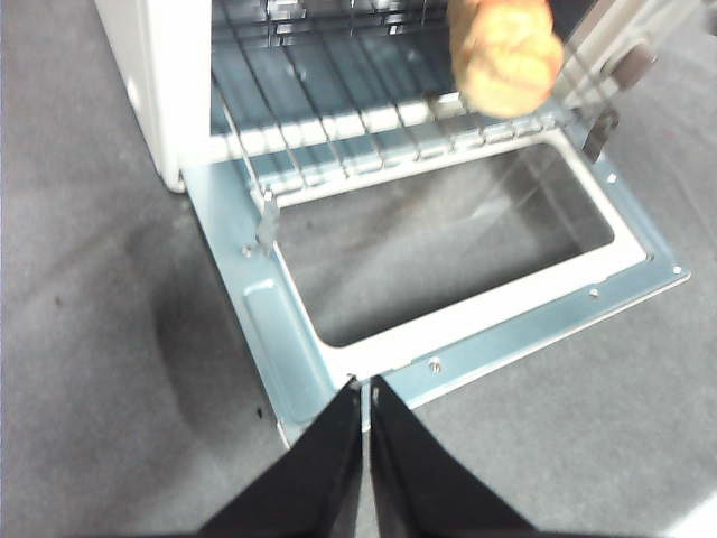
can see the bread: 1
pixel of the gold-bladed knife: not in this picture
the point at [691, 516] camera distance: 0.315m
